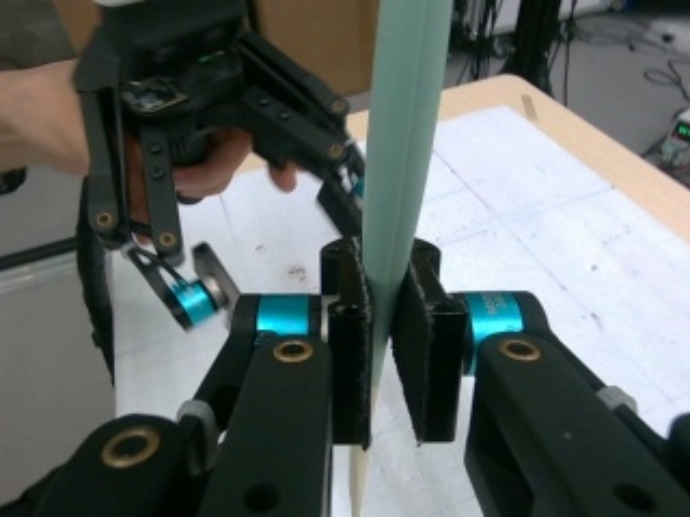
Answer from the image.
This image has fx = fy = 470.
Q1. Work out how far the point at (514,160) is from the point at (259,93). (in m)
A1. Roughly 0.41 meters

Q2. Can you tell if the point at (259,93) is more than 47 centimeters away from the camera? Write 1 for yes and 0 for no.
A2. 0

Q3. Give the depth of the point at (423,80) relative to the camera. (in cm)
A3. Roughly 7 centimeters

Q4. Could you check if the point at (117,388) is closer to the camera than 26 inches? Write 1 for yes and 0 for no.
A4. 1

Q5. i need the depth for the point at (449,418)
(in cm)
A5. Roughly 8 centimeters

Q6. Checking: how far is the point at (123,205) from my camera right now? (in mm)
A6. Roughly 166 millimeters

